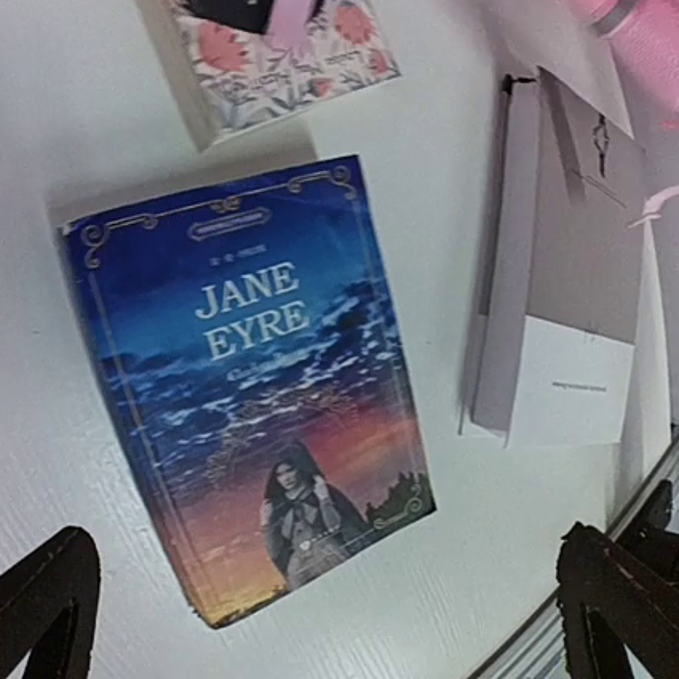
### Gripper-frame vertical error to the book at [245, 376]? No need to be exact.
Down: 0.06 meters

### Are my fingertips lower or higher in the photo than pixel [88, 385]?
Lower

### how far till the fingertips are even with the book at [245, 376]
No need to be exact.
0.14 meters

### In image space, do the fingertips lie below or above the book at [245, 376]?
Below

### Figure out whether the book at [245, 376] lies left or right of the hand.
Left

